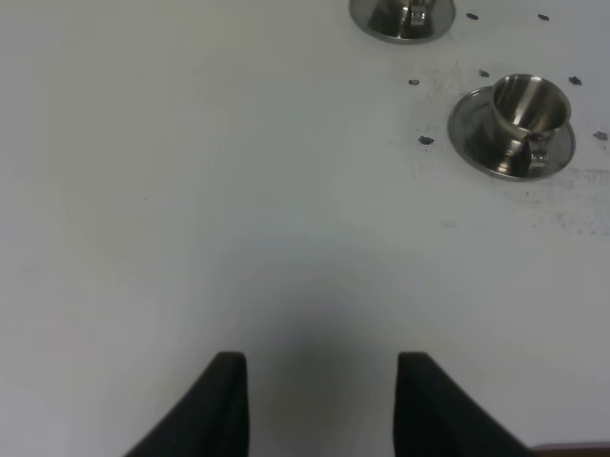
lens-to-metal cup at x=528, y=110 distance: 44.1 cm
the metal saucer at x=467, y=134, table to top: 1.9 cm
